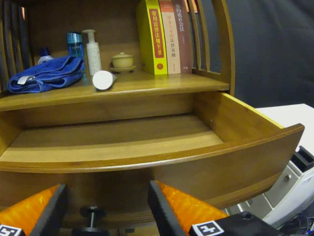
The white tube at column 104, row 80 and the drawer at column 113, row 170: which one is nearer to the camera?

The drawer is closest.

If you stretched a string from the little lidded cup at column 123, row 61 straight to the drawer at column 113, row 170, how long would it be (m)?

Somewhere around 0.472 m.

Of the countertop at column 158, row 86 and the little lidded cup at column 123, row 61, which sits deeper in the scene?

That's the little lidded cup.

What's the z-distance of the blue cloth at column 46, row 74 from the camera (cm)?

That's 34.1 cm.

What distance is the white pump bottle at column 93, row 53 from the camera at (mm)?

About 527 mm.

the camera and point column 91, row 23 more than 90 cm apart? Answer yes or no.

no

